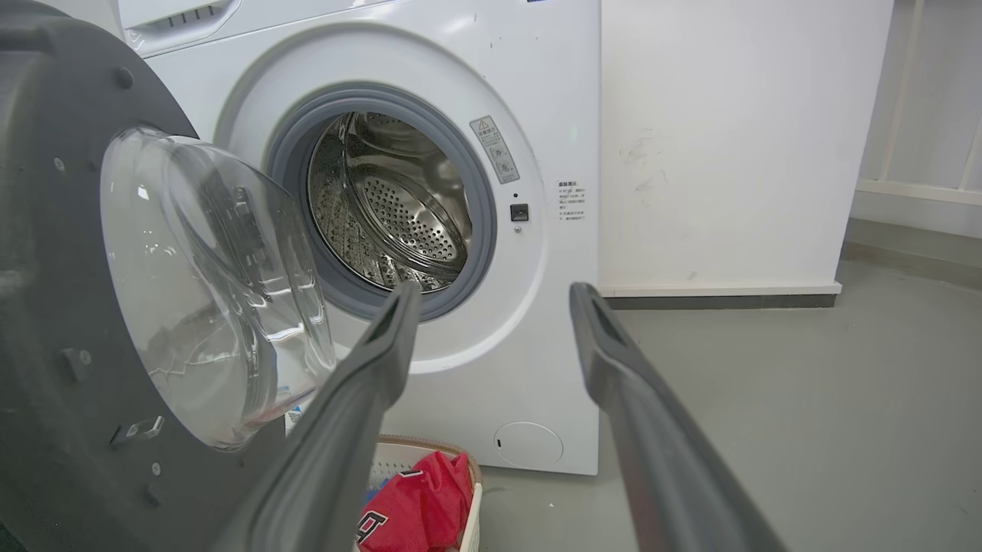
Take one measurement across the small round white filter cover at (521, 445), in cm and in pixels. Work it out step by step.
Actual size ≈ 11.1 cm
Edges: (496, 445), (562, 445)
Size in pixels = 562 − 496 = 66 px
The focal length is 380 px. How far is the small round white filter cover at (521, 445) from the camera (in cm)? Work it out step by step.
Depth = focal length × actual size ÷ size in pixels = 380 × 11.1 ÷ 66 = 63.9 cm
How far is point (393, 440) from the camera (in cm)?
60.7
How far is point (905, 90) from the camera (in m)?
1.035
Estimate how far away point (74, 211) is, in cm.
20.2
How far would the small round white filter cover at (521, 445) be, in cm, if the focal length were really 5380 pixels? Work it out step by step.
Depth = focal length × actual size ÷ size in pixels = 5380 × 11.1 ÷ 66 = 904.8 cm
